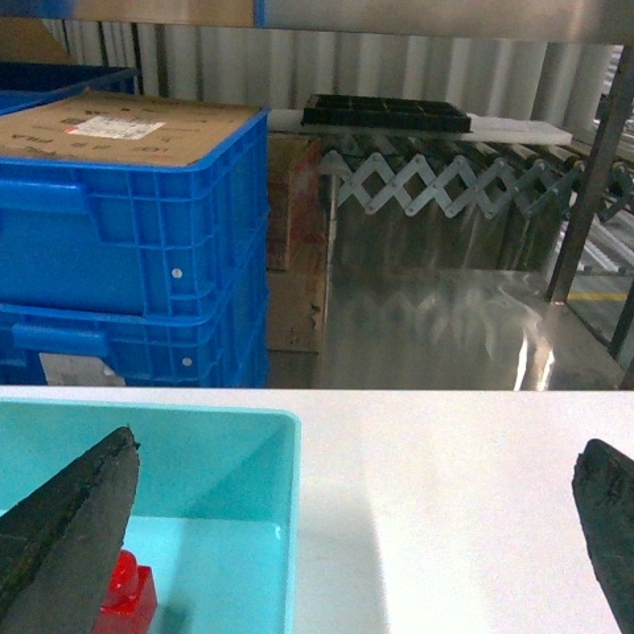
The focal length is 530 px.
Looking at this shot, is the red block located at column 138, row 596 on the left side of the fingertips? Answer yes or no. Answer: yes
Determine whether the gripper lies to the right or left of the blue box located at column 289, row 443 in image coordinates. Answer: right
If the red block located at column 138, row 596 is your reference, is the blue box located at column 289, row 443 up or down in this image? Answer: up
